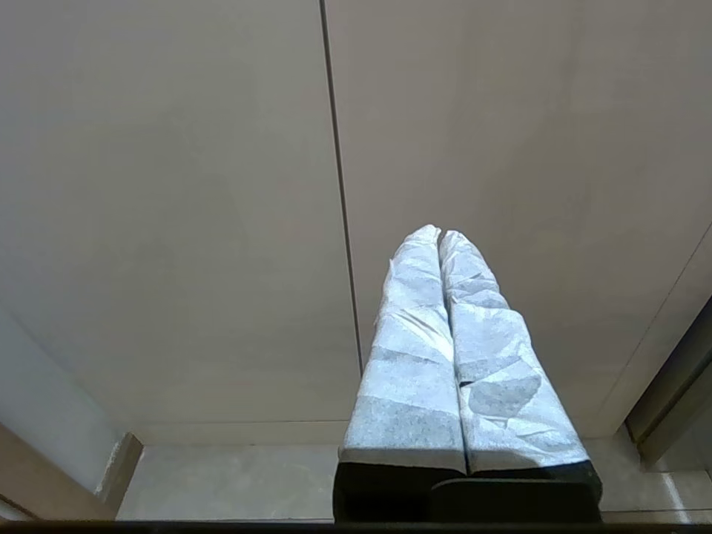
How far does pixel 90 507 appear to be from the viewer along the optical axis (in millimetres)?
984

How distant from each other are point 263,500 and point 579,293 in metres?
0.77

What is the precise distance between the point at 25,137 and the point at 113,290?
0.830 feet

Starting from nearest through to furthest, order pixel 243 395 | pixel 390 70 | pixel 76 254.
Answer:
pixel 390 70
pixel 76 254
pixel 243 395

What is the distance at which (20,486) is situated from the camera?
0.83 meters

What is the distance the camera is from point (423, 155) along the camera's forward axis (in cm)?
53.3

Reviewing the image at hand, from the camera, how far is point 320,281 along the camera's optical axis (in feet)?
2.27

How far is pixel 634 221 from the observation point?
57.7 centimetres

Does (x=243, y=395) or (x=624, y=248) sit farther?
(x=243, y=395)

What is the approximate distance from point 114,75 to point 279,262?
287 millimetres

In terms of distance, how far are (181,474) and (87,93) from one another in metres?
0.86

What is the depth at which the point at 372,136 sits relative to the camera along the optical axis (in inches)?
20.51

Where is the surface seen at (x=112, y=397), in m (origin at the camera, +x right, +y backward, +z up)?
(-0.470, -0.972, -0.253)

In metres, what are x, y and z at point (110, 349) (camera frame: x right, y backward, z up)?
(-0.411, -0.847, -0.140)

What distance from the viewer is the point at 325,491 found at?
3.266 feet

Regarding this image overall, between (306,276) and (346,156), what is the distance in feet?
0.68

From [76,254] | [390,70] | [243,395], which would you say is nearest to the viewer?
[390,70]

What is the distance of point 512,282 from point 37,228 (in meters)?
0.63

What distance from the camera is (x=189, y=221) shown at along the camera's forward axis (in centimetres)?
62.4

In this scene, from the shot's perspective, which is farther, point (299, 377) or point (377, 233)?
point (299, 377)

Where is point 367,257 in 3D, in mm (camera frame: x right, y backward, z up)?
(18, -652, 13)

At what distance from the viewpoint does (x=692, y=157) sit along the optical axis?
0.51 metres

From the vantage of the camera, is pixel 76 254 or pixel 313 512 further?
pixel 313 512
